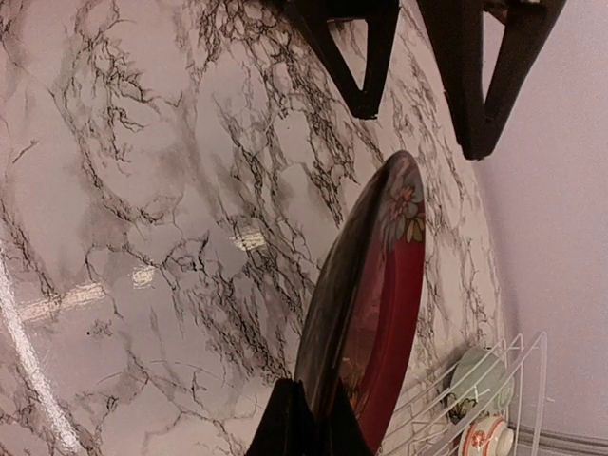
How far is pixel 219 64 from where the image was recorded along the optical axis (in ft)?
0.93

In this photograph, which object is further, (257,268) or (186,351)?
(257,268)

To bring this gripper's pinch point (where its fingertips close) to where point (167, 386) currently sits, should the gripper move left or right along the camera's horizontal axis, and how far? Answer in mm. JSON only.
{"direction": "left", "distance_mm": 103}

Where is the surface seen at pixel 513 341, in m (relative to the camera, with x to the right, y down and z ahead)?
(0.423, 0.225, 0.512)

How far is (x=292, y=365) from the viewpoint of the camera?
0.929ft

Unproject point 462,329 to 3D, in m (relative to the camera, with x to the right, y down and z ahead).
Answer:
(0.246, 0.153, 0.426)

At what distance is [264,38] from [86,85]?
18.9 cm

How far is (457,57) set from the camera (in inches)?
3.16

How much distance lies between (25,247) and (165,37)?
0.22 meters

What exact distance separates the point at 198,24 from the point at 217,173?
159 millimetres

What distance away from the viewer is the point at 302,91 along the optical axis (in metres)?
0.33

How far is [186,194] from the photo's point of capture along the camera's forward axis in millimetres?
255

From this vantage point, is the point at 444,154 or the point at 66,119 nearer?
the point at 66,119

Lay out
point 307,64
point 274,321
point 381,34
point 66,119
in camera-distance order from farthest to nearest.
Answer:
point 307,64, point 274,321, point 66,119, point 381,34

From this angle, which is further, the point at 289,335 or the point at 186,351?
the point at 289,335

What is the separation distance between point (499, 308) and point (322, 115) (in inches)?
17.97

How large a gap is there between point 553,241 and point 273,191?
465 millimetres

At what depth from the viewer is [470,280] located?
0.45 m

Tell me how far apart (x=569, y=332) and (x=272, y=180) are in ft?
1.86

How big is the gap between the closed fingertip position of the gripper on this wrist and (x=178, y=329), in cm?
17.4

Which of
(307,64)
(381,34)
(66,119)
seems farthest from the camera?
(307,64)

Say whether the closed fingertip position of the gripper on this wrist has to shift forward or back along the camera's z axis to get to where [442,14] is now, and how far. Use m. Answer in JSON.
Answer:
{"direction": "back", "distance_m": 0.021}

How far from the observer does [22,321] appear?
6.89 inches

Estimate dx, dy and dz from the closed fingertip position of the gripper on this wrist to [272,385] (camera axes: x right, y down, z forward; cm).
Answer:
(-2.2, 9.1, 17.7)

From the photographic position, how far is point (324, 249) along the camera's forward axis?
31.6cm

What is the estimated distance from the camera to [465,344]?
1.406 feet

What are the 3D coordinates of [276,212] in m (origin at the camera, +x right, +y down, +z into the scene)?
(-0.017, -0.012, 0.295)
